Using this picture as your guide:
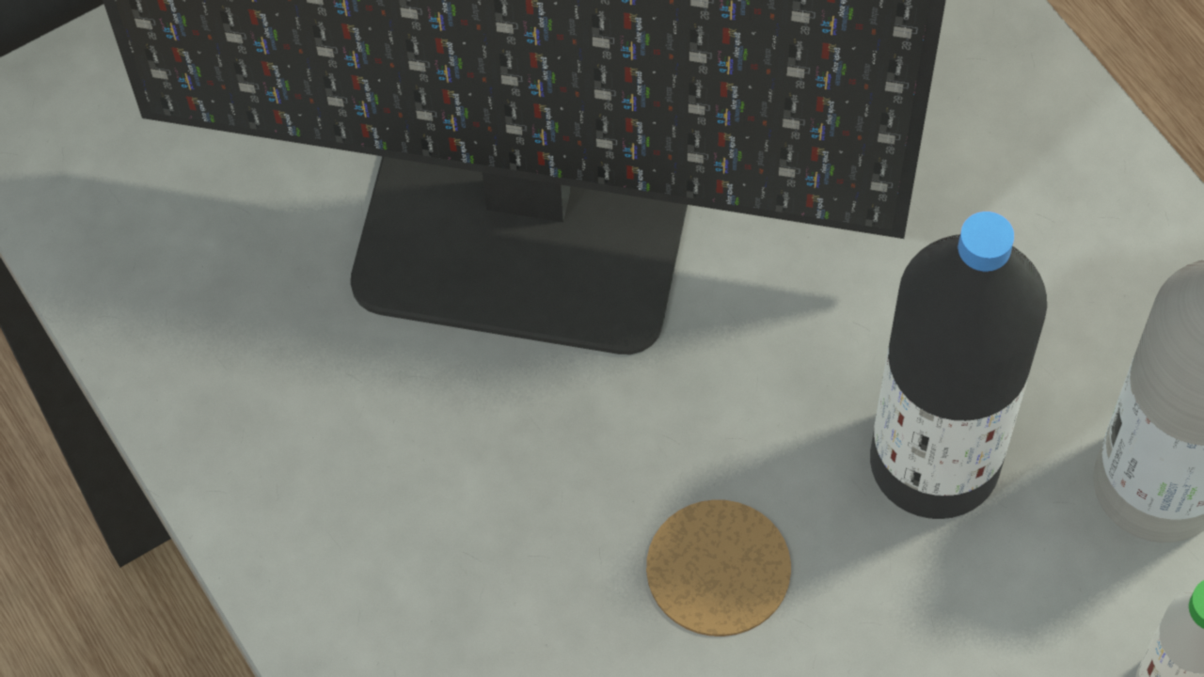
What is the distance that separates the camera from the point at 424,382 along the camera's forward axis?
180.2 cm

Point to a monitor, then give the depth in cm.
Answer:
(557,133), 171.8 cm

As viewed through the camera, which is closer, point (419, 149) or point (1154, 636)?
point (1154, 636)

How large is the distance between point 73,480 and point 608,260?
44.74 inches

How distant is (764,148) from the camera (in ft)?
5.53

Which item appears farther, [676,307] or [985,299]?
[676,307]

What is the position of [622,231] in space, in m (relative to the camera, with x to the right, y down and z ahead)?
(0.014, -0.075, 1.840)

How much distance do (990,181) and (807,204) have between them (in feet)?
0.62

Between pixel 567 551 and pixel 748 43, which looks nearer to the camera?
pixel 748 43

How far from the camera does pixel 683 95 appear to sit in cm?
164.6

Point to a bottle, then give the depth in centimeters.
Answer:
(957,369), 155.0 centimeters

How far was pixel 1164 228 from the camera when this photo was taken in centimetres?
184.5

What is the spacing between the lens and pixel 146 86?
1766mm

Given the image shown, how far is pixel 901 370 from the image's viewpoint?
63.05 inches

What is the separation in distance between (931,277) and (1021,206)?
343 mm

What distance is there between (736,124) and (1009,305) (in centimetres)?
23.7

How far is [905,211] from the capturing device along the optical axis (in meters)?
1.72

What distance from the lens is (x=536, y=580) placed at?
1735 millimetres

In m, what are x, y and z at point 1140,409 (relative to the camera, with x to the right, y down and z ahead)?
(0.329, 0.043, 1.613)
